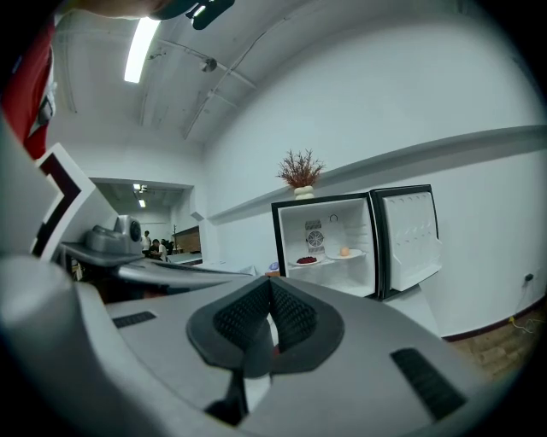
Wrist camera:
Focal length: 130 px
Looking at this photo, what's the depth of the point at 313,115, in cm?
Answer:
About 87.7 centimetres
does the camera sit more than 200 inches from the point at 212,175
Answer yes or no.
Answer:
No
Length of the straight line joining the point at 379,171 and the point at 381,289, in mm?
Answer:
About 756 millimetres
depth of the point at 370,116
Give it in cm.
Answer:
About 60.1 centimetres
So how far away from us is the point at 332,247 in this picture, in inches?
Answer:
About 25.8 inches
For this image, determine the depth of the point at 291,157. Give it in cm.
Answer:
About 58.4 centimetres
